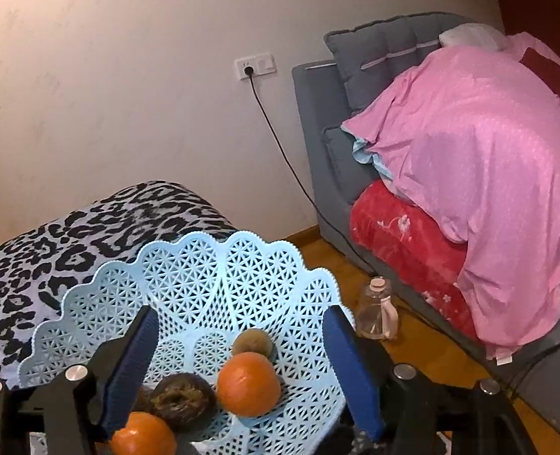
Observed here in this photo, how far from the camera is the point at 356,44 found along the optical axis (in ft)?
3.586

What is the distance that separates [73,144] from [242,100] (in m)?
0.716

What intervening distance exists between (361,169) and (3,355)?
1.239 m

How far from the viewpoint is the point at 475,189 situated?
71.1 centimetres

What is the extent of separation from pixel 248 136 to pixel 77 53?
0.803 metres

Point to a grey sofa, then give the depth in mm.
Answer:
(321, 114), 1271 mm

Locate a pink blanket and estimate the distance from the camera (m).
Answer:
(492, 154), 0.640 m

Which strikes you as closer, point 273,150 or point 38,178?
point 38,178

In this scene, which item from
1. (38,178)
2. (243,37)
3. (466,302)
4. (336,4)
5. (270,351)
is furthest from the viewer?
(336,4)

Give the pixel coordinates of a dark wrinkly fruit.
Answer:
(184, 399)

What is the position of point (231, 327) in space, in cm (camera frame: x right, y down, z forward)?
(-3.6, 7.7, 22.8)

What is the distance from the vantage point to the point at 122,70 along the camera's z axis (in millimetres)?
963

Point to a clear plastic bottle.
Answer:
[375,308]

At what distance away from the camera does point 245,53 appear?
3.792 ft

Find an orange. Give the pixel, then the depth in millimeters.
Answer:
(143, 440), 119 millimeters

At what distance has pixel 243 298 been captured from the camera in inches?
9.20

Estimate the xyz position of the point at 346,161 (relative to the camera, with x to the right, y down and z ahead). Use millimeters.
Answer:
(275, -266, 1236)

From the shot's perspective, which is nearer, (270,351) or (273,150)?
(270,351)

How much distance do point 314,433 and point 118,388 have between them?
88 millimetres

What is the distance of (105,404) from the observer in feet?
0.195

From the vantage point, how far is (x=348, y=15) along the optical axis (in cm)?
129.1

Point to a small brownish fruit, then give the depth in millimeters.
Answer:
(252, 342), 188 millimeters

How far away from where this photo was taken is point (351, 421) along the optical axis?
0.488 ft
